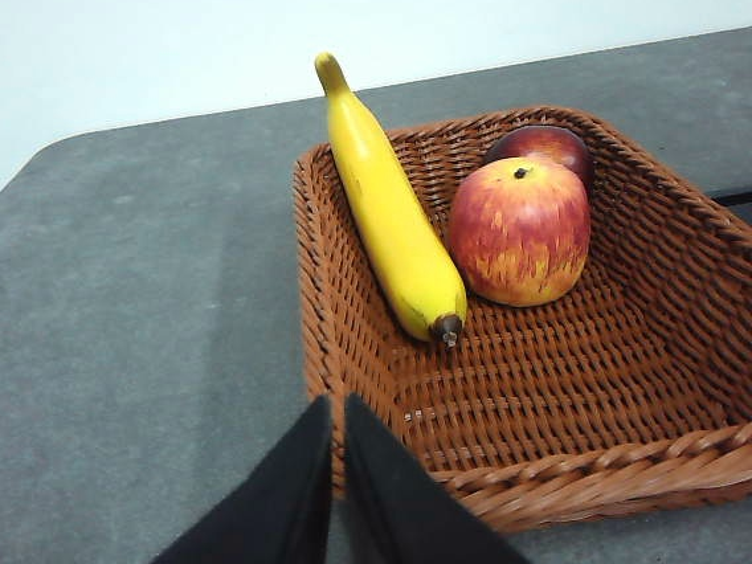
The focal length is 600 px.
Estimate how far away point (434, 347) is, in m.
0.300
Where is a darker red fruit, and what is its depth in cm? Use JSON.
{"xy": [543, 146], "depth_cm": 33.1}
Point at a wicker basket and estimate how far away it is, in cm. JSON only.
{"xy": [646, 453], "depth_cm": 17.6}
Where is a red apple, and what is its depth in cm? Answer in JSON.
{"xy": [518, 231], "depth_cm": 28.1}
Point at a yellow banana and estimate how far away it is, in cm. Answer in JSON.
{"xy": [392, 221], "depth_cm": 32.2}
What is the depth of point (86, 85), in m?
0.682
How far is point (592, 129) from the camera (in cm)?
36.0
